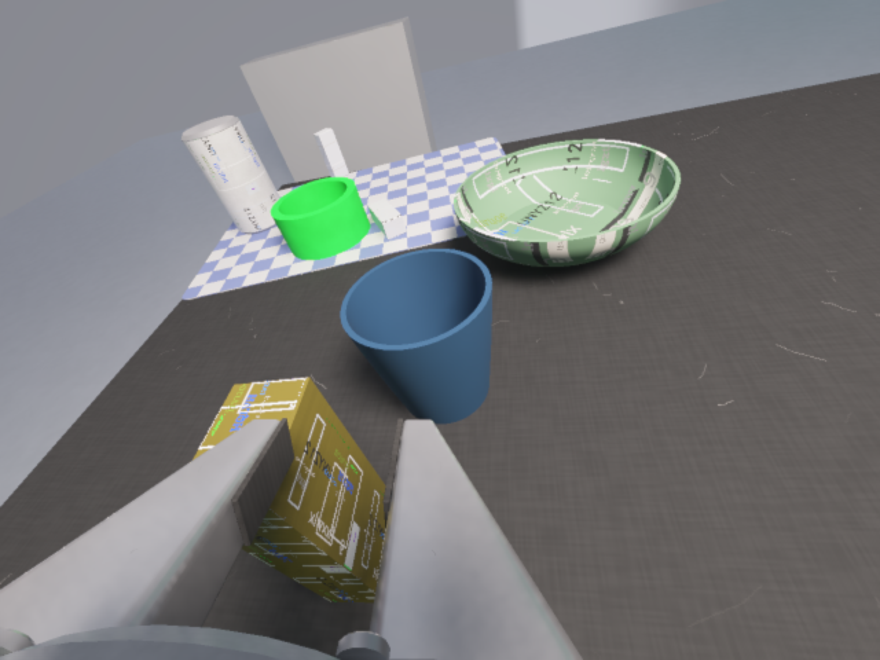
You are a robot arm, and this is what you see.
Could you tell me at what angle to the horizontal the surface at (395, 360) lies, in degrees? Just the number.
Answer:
83
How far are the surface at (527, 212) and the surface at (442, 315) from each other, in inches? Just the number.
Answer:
7
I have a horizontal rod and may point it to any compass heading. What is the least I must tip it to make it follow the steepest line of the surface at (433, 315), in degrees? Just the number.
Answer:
81
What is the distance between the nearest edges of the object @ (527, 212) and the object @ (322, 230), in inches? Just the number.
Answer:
5
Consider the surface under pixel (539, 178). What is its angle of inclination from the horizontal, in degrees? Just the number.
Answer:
48
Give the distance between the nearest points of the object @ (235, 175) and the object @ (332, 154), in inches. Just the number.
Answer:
4
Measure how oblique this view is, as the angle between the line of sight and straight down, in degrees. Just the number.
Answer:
48
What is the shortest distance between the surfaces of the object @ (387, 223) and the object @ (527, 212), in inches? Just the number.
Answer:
3
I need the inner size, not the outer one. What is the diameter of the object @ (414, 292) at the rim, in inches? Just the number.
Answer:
3
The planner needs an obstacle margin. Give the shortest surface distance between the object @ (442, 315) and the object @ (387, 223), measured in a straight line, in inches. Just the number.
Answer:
7
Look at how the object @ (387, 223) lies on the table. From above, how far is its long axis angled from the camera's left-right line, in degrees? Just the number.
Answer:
65
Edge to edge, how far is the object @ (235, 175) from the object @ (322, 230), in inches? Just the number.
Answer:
2
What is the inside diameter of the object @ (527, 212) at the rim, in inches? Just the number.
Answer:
7
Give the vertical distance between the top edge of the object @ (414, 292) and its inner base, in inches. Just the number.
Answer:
3
